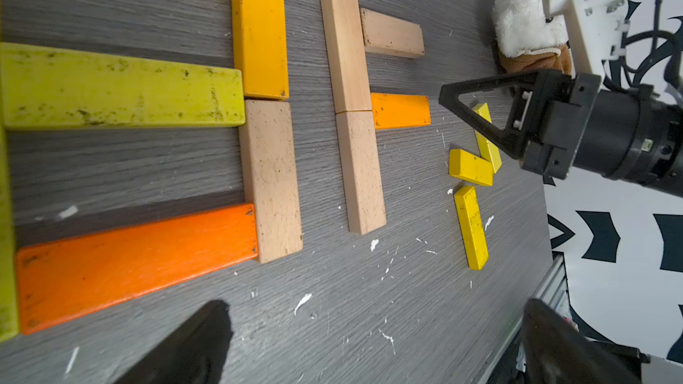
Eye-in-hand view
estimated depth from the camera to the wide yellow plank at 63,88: 4.8 inches
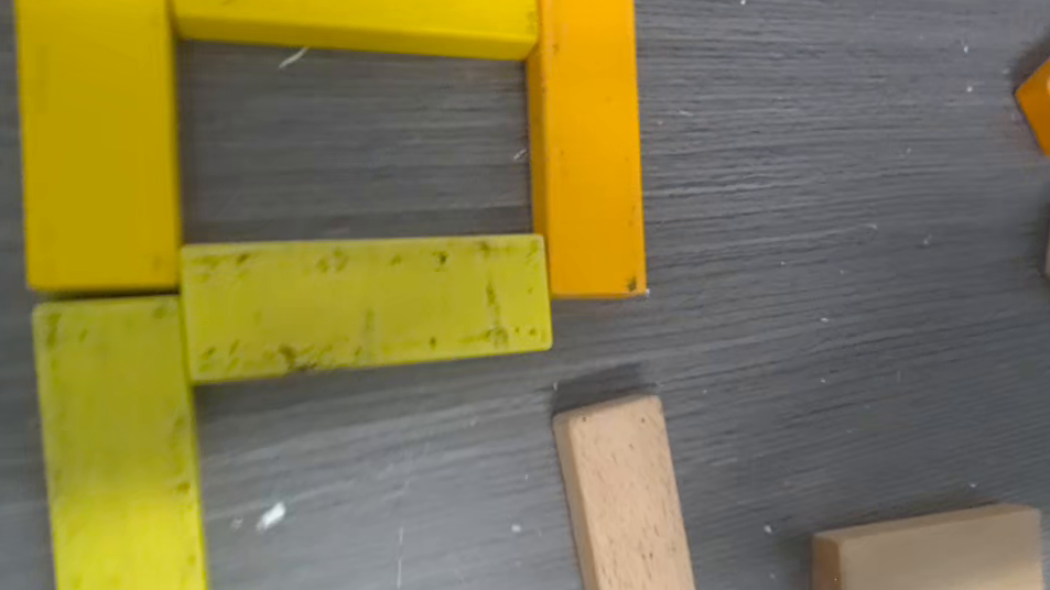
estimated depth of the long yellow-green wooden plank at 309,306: 7.0 inches
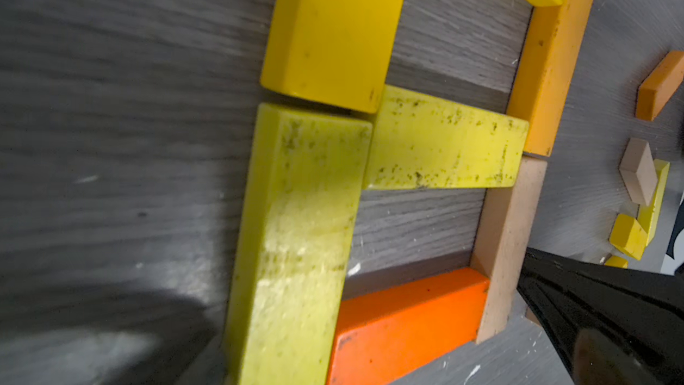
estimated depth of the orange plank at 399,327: 5.2 inches
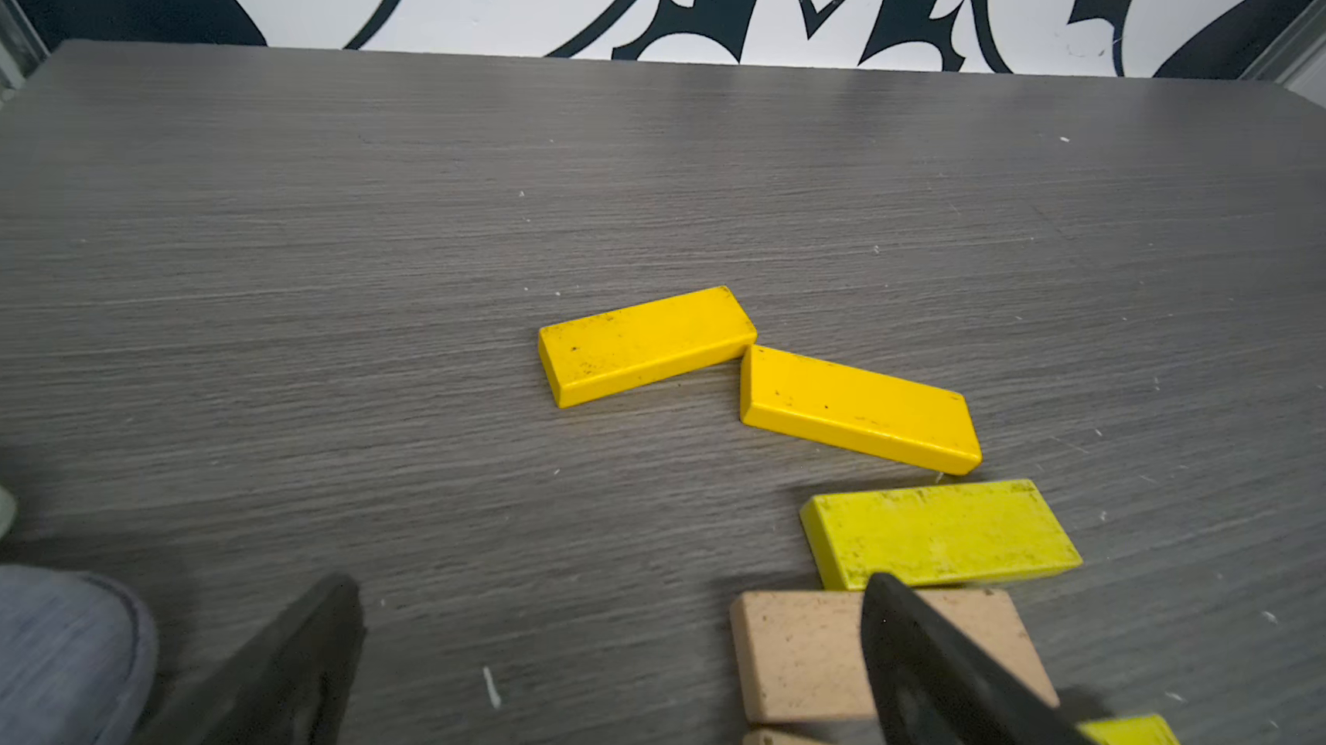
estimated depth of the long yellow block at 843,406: 8.0 inches
